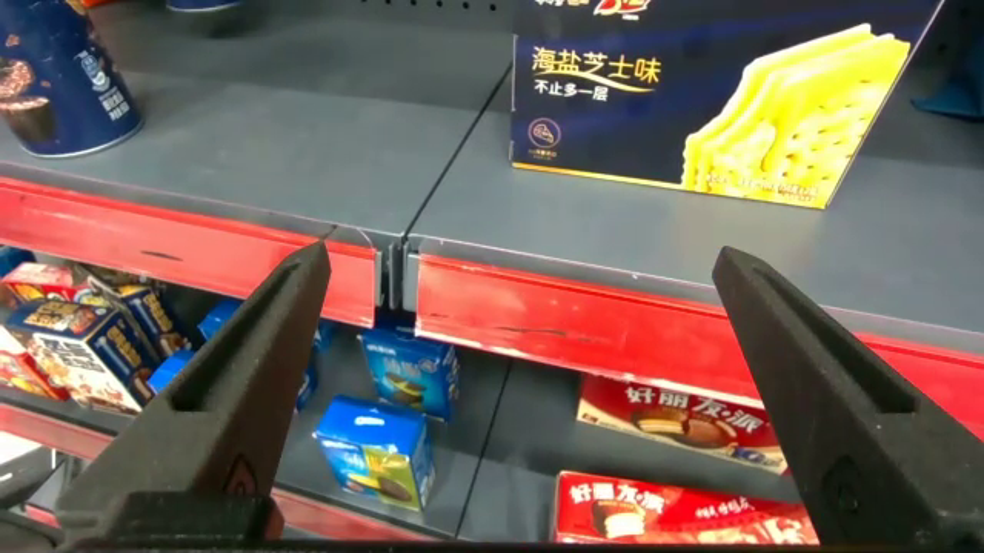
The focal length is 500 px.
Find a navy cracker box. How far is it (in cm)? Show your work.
Location: (712, 97)
Endpoints: (514, 104), (881, 104)
Size in pixels = 881 - 514 = 367 px
Physical size ≈ 17.7 cm
Distance from the camera = focal length * physical size / size in pixels = 500 * 17.7 / 367 = 24.1 cm
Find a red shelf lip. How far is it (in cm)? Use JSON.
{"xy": [212, 254], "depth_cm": 27.5}
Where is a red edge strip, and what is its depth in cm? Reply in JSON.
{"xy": [595, 329], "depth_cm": 23.9}
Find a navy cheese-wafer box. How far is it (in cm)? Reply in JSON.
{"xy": [86, 351], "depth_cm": 54.6}
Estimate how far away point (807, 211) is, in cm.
27.1
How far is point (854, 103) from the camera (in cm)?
23.7
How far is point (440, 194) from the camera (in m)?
0.278
